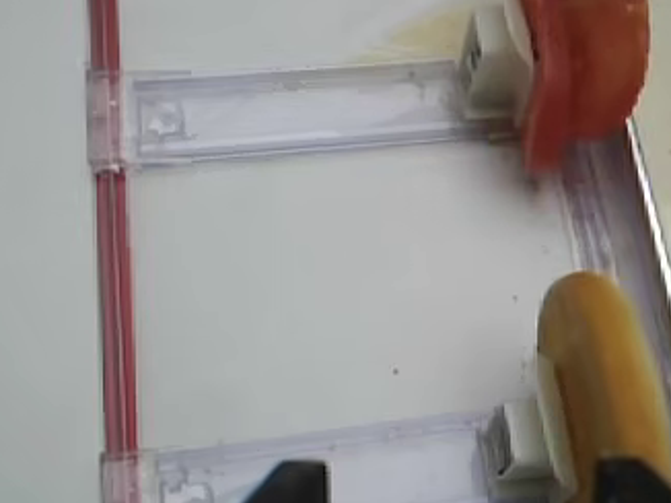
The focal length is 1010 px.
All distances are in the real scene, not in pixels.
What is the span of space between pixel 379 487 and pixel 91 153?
0.514 feet

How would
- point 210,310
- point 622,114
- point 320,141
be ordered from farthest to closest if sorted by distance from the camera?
point 320,141, point 210,310, point 622,114

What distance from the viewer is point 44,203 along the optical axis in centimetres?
36.6

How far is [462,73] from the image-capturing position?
37.7cm

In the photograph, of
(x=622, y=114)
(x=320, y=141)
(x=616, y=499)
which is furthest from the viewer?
(x=320, y=141)

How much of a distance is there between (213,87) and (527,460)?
18.6 cm

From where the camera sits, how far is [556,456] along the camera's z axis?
27.6 cm

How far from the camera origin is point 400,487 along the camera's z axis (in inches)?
12.79

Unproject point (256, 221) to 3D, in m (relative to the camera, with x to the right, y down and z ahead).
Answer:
(-0.028, -0.010, 0.363)

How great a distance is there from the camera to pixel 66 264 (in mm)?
356

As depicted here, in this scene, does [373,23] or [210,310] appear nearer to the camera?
[210,310]

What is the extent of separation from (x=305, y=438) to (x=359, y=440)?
17mm

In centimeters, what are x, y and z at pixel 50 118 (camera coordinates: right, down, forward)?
(-10.0, -4.7, 37.9)

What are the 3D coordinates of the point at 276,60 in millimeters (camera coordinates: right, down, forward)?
(-21, -71, 390)

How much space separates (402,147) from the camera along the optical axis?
375 mm

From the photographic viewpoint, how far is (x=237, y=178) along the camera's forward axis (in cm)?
37.0

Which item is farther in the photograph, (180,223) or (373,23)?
(373,23)

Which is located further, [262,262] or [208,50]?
[208,50]

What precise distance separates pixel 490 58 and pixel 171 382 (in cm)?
15.2

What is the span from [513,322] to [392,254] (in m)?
0.049

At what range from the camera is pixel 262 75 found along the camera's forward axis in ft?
1.270

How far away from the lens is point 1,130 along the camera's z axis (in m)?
0.377

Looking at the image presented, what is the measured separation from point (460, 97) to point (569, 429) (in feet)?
0.493
